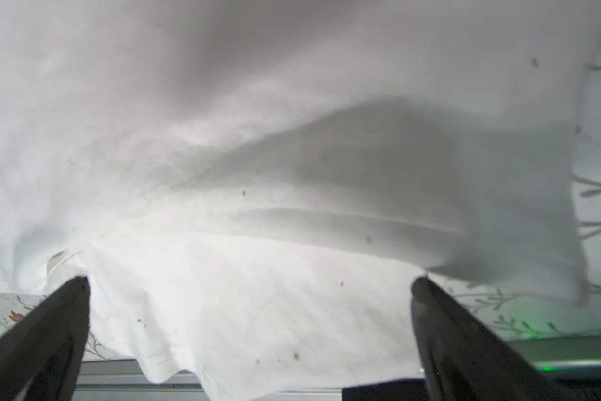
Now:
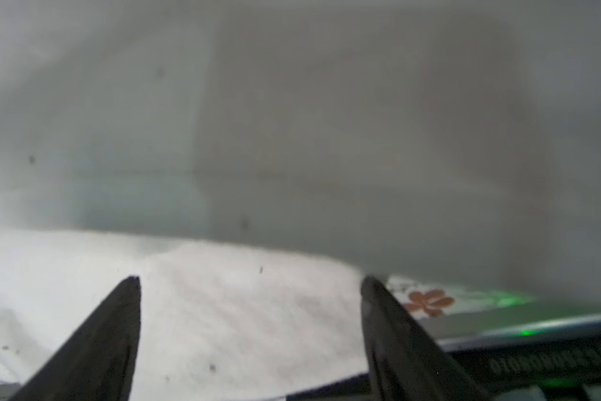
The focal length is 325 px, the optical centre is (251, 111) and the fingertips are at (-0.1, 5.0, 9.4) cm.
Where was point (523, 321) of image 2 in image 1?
[543, 358]
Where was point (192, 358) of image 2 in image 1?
[280, 347]
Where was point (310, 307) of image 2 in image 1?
[375, 317]
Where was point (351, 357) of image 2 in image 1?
[404, 360]
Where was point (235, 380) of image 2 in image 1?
[312, 368]
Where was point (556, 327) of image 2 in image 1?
[569, 366]
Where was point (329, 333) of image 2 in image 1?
[387, 340]
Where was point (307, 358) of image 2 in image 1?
[369, 357]
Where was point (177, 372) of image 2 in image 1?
[267, 356]
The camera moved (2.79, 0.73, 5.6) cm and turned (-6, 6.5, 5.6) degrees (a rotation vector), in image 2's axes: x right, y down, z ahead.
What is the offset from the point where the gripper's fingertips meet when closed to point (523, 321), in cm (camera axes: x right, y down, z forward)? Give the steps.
In image 1: (543, 358)
Lens distortion: small, but non-square pixels can throw off triangulation
Depth ≈ 10.2 cm
Right of the camera ≈ 8.6 cm
Down from the camera ≈ 6.2 cm
Offset = (right, down, depth) - fingertips = (8.6, 6.2, 10.2) - (-0.1, 5.0, 9.4) = (8.7, 1.2, 0.8) cm
Would closing now pinch that exact spot? no
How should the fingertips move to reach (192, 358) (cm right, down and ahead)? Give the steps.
In image 1: (280, 347)
Lens distortion: small
Corrected for the turn = (280, 347) rotated by (6, -6.5, -5.6) degrees = (262, 295)
Disparity in x = 262 - 192 = 70 px
Pixels from centre = 262 - 251 = 11 px
Depth = (focal length · move right - pixels from centre · move ahead) / disparity = (325 · 2.79 - 11 · 5.6) / 70 = (906.75 - 61.6) / 70 = 845.15 / 70 = 12.1 cm
Right of the camera ≈ -2.2 cm
Down from the camera ≈ 8.6 cm
Offset = (right, down, depth) - fingertips = (-2.2, 8.6, 12.1) - (-0.1, 5.0, 9.4) = (-2.1, 3.6, 2.7) cm
Would closing now pinch that exact spot? no
